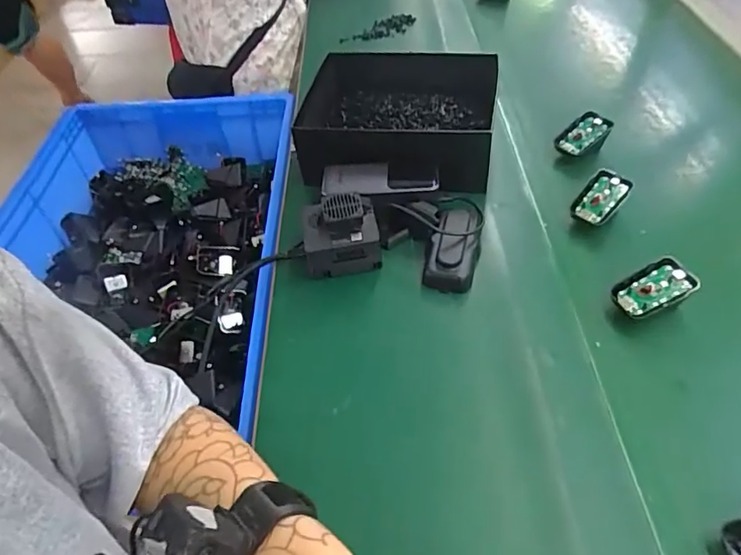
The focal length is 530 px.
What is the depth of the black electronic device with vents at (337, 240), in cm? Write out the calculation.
Edges: (342, 193), (342, 275)
Actual span ≈ 8.8 cm
Span in the image = 275 − 193 = 82 px
Distance from the camera = focal length × actual span ÷ span in the image = 530 × 8.8 ÷ 82 = 56.9 cm
